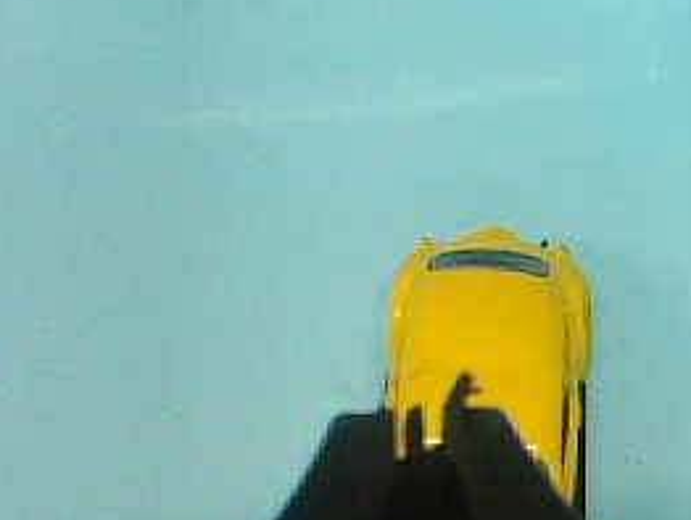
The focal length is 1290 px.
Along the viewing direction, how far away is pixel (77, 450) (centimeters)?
Its depth is about 30.7 centimeters.
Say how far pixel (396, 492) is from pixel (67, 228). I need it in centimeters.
About 24.2 centimeters apart.
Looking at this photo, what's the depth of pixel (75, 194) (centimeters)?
I'd say 34.3 centimeters.
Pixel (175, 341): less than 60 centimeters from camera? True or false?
True.
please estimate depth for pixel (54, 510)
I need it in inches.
I'd estimate 11.8 inches.
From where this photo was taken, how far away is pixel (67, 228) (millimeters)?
It's about 338 millimeters away.
